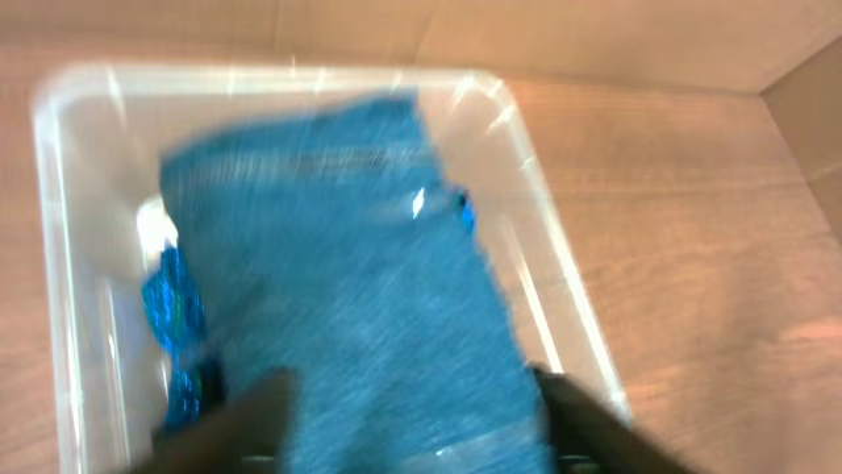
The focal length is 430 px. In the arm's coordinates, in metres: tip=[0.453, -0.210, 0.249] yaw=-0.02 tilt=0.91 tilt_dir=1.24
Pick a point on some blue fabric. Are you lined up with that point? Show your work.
Blue fabric: pixel (317, 210)
Where the gripper would land if it went straight down: (290, 407)
Gap right in the picture ≈ -0.011 m (as if seen from straight overhead; perspective puts the point's pixel right of the landing spot)
Gap up in the picture ≈ 0.102 m
Picture right, in the arm's axes = (cos(yaw), sin(yaw)) = (cos(-0.02), sin(-0.02)) = (1.000, -0.020)
Picture up, in the arm's axes = (-sin(yaw), cos(yaw)) = (0.020, 1.000)
Move = gap right · picture right + gap up · picture up = -0.011 · (1.000, -0.020) + 0.102 · (0.020, 1.000) = (-0.009, 0.102) m
Target = tip + move = (0.453, -0.210) + (-0.009, 0.102) = (0.444, -0.108) m
Length of the move = √((-0.009)² + 0.102²) = 0.102 m
Lined up (within 0.02 m)? 0.102 ≥ 0.02, so no
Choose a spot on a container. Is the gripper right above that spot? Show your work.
Container: pixel (119, 111)
Where the gripper would land if it went straight down: (290, 407)
Gap right in the picture ≈ -0.117 m
Gap up in the picture ≈ 0.136 m
Picture right, in the arm's axes = (cos(yaw), sin(yaw)) = (cos(-0.02), sin(-0.02)) = (1.000, -0.020)
Picture up, in the arm's axes = (-sin(yaw), cos(yaw)) = (0.020, 1.000)
Move = gap right · picture right + gap up · picture up = -0.117 · (1.000, -0.020) + 0.136 · (0.020, 1.000) = (-0.114, 0.138) m
Target = tip + move = (0.453, -0.210) + (-0.114, 0.138) = (0.339, -0.072) m
Length of the move = √((-0.114)² + 0.138²) = 0.179 m
Lined up (within 0.02 m)? 0.179 ≥ 0.02, so no
